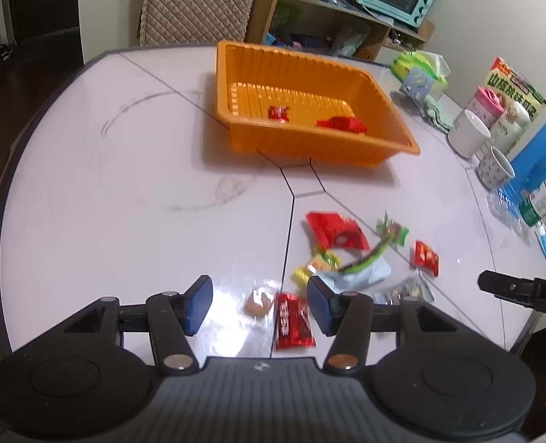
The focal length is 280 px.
Q: Which one's nearer, point column 110, row 170 or point column 110, row 69? Tell me briefly.
A: Point column 110, row 170 is closer to the camera.
Q: Quick one: point column 199, row 54 nearer the lens than point column 169, row 270?
A: No.
Q: Where along the depth axis is point column 341, row 312, counting from the camera, in centimeters? Tell me briefly.
A: The depth is 10.0cm.
Q: From where this photo was taken, how far away is point column 173, row 57, in centimeters? Tell me briefly.
A: About 42.7cm.
Q: Tell me the distance from the viewpoint to point column 61, row 100. Use centimeters. Tell me briefly.
A: Roughly 30.9cm.
Q: distance from point column 341, row 312 to point column 199, row 54, in centimeters? Tell me briefly.
A: I'd say 52.5cm.
